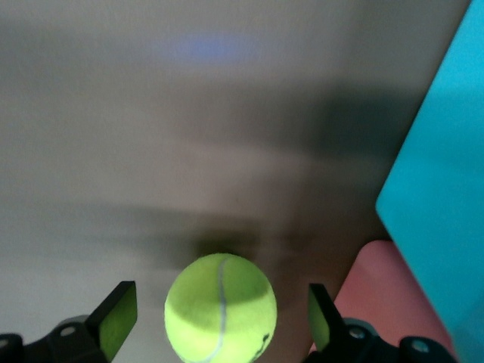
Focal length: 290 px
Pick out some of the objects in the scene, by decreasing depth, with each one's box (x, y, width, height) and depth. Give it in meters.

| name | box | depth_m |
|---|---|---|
| pink object | [335, 240, 120, 116] | 0.167 |
| yellow-green tennis ball | [165, 253, 112, 110] | 0.141 |

